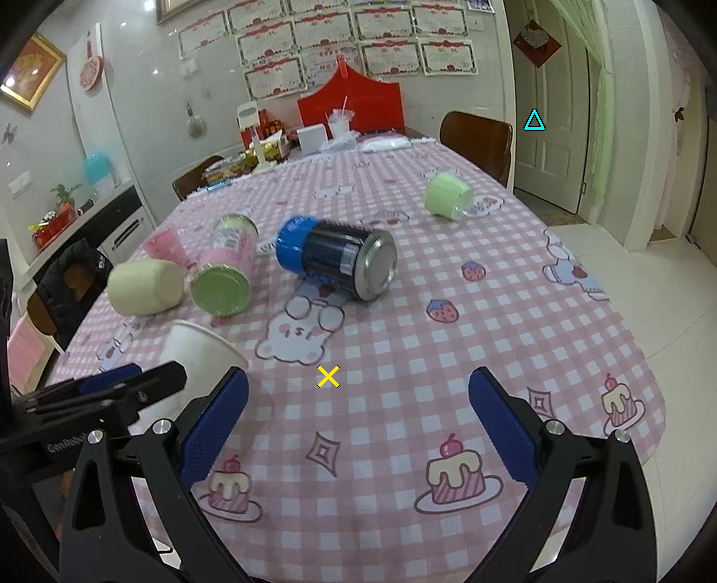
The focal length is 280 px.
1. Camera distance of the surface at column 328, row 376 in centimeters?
About 20.9 cm.
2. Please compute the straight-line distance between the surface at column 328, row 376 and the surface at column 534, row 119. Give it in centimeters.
About 241.1 cm.
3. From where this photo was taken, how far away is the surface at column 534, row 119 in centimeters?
About 153.5 cm.
